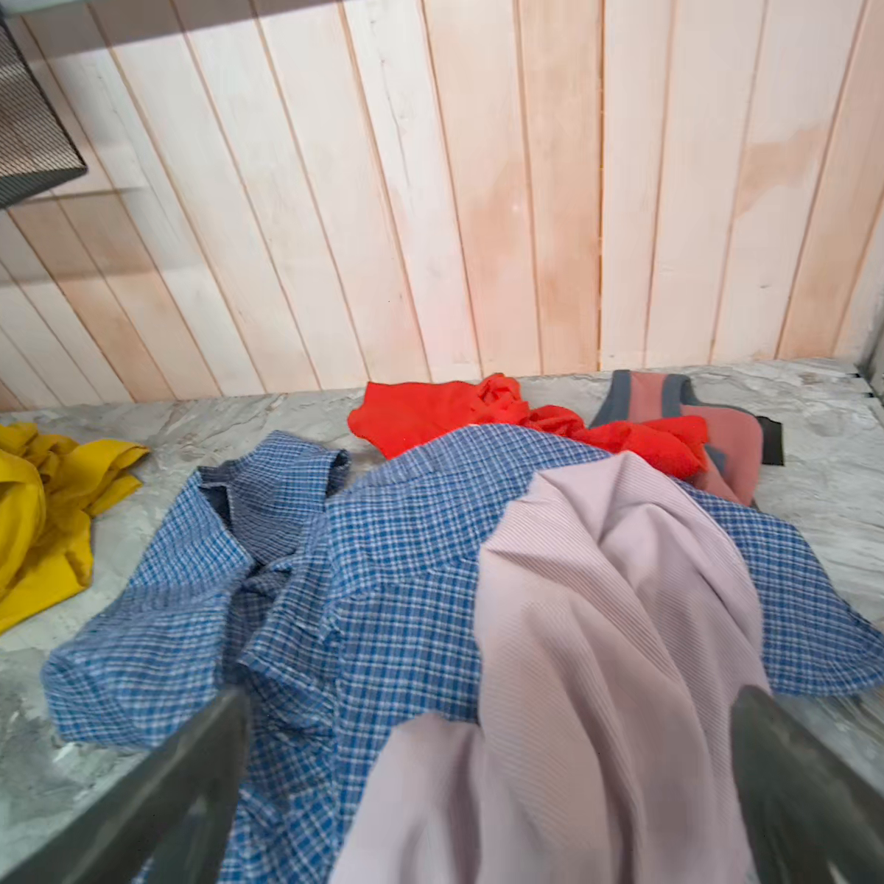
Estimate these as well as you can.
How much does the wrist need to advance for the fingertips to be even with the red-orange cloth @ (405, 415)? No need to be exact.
0.40 meters or so.
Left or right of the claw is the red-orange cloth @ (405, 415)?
The answer is left.
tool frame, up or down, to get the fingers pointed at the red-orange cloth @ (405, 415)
You'd move down.
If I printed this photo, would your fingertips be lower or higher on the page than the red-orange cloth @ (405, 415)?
The fingertips are lower in the photo.
